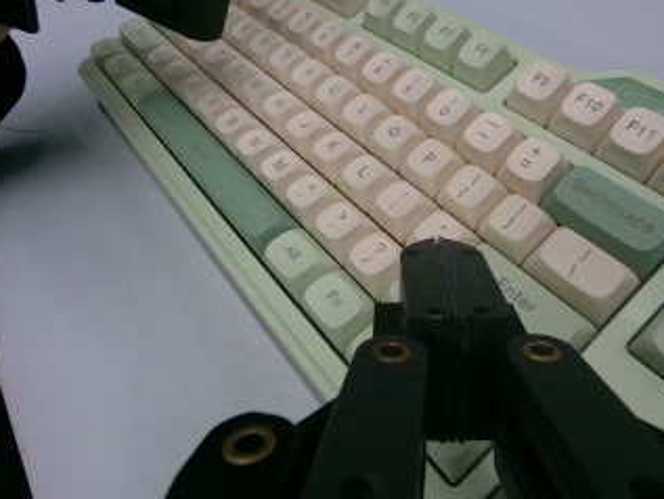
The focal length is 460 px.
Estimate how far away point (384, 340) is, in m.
0.073
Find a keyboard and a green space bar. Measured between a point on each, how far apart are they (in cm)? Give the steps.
Keyboard: pixel (350, 133), depth ~ 17.6 cm
Green space bar: pixel (252, 210), depth ~ 16.3 cm
Gap in the image plane ~ 4.6 cm
Depth gap = 17.6 - 16.3 = 1.3 cm
Straight-line distance = sqrt(gap in the image plane**2 + depth gap**2) = sqrt(4.6**2 + 1.3**2) = 4.8 cm
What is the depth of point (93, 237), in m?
0.211
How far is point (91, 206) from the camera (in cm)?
22.3
